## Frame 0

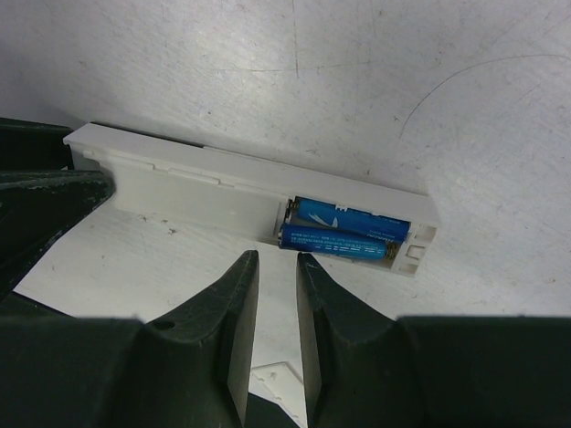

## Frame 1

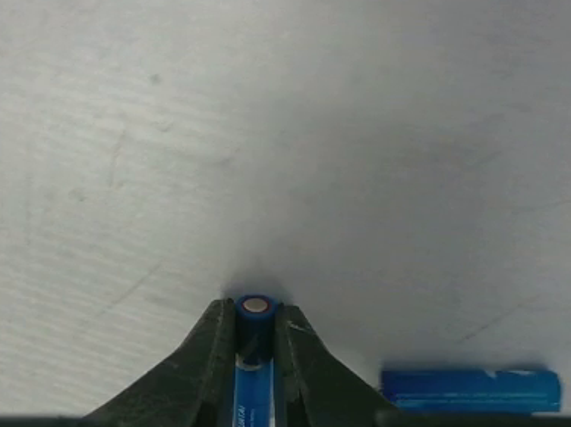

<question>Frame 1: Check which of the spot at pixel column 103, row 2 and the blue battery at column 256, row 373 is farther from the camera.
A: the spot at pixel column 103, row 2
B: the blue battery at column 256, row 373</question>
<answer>B</answer>
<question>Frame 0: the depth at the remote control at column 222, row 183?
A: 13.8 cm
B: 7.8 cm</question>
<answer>A</answer>
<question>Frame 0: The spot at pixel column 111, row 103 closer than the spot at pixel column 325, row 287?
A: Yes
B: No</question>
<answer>B</answer>
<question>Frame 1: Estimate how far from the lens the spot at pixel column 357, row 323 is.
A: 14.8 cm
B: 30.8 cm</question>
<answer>A</answer>
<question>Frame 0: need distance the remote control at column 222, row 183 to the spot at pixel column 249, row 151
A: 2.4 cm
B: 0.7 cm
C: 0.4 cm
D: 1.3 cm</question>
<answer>A</answer>
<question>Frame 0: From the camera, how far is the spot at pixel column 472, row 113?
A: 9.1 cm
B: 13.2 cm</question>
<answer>B</answer>
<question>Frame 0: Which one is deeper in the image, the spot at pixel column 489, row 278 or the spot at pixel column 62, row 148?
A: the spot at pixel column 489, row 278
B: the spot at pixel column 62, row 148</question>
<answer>A</answer>
